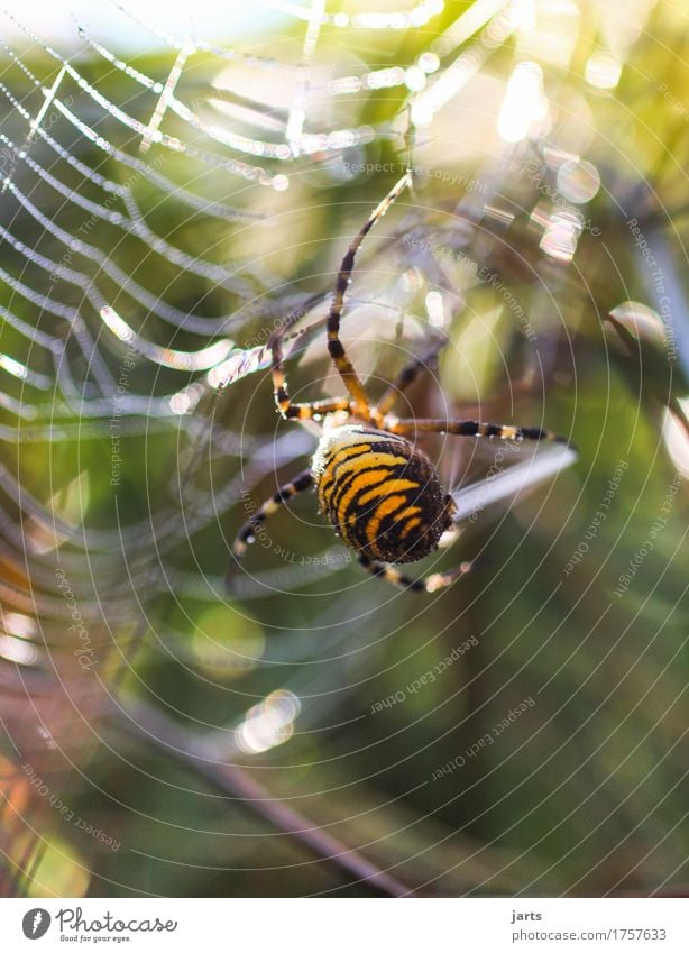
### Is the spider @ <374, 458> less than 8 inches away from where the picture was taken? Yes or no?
yes

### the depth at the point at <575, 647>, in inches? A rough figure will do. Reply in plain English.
I'd estimate 5 inches.

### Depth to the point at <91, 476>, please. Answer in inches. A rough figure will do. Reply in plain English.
Approximately 5 inches.

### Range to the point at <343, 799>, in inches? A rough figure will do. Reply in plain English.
5 inches or so.

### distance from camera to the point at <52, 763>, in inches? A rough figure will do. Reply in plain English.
That's 5 inches.

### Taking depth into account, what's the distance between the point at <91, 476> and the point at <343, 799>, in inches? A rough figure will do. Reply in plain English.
Approximately 2 inches.

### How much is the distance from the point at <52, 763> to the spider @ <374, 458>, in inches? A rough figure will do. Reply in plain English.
About 2 inches.

